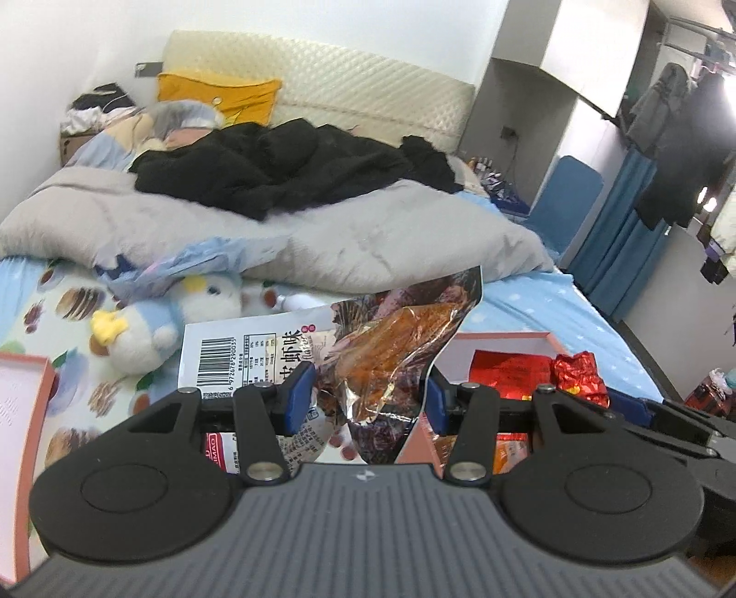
Comparing how far the surface at (431, 32) and the surface at (368, 344) are from the camera, the farther is the surface at (431, 32).
The bed at (543, 303) has a depth from the camera of 0.90 meters.
In this photo, of the surface at (419, 391) and the surface at (535, 99), the more distant one is the surface at (535, 99).
In this image, the depth of the surface at (287, 66) is roughly 1.51 meters.
Relative to the camera, the surface at (465, 52) sits at a depth of 1.69 meters.
